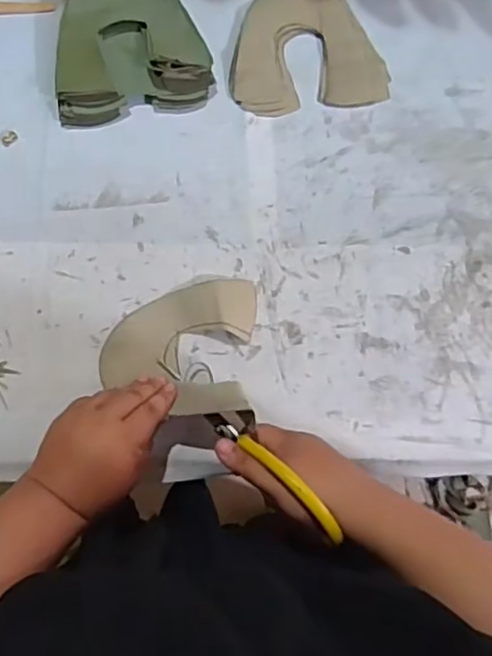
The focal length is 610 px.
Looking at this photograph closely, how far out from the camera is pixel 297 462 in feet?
1.671

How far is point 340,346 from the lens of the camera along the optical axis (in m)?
0.624

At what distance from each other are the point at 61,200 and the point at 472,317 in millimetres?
436

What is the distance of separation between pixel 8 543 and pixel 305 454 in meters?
0.235

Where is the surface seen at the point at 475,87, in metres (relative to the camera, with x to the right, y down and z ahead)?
(0.260, -0.276, 0.701)

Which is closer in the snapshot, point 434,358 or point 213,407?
point 213,407

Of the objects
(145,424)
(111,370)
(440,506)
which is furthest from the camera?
(440,506)

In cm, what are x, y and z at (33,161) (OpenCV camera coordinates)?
(-22.8, -17.8, 61.5)

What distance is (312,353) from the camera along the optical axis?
61.9cm

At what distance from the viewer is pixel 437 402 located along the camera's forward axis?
0.624 m

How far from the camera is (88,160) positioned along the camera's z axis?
62.2 cm

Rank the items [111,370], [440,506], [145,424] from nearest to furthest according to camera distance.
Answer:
[145,424] → [111,370] → [440,506]

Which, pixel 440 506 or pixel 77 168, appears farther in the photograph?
pixel 440 506

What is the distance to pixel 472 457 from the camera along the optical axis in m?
0.618

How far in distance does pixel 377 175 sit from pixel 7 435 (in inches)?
18.18

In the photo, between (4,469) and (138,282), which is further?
(138,282)

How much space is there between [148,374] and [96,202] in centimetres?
18.9

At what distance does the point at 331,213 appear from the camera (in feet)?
2.133

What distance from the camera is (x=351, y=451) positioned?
606 mm

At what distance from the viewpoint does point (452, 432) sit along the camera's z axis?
2.035 ft

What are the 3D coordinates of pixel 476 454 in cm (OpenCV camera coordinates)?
(21.0, 11.3, 61.9)

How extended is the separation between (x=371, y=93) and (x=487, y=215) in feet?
0.602

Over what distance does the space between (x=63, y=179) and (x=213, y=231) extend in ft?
0.556
